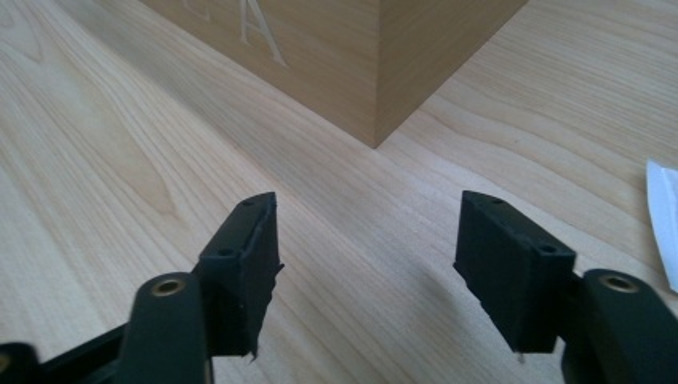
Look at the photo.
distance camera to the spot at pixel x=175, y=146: 0.155 meters
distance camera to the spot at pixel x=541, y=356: 0.101 meters
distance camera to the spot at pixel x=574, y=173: 0.136 meters
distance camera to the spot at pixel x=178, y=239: 0.130 meters
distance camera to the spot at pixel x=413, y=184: 0.137 meters
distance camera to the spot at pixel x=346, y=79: 0.128 meters
